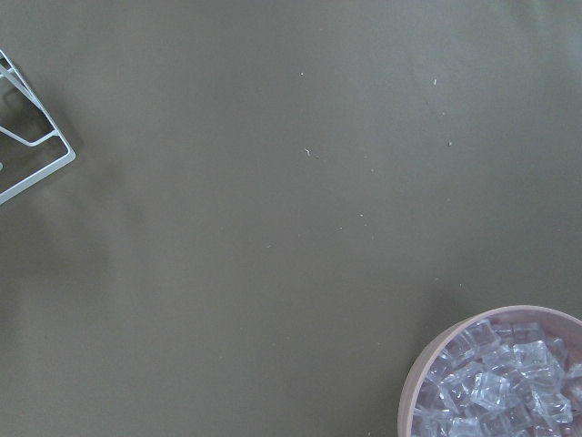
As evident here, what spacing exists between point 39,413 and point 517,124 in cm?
54.8

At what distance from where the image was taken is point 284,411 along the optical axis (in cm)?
38.2

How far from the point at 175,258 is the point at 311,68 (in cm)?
24.1

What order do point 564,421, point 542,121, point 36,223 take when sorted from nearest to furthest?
point 564,421 < point 36,223 < point 542,121

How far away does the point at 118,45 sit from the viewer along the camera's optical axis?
16.93 inches

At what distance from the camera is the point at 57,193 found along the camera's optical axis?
0.396m

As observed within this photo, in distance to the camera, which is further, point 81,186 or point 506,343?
point 81,186

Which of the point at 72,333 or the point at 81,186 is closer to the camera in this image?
the point at 72,333

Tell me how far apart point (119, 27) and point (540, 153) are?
1.529ft

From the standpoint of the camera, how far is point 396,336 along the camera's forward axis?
15.97 inches

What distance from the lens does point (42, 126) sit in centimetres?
40.6

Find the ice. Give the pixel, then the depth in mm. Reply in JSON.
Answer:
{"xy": [496, 387], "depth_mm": 351}

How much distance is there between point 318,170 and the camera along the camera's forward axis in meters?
0.429

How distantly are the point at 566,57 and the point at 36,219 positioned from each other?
593mm

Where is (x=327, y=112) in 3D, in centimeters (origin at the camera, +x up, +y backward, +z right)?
(11.3, -44.2, 3.8)

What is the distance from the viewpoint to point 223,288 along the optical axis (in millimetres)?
397

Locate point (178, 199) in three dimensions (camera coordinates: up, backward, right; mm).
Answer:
(20, -408, -109)

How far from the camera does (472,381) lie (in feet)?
1.156
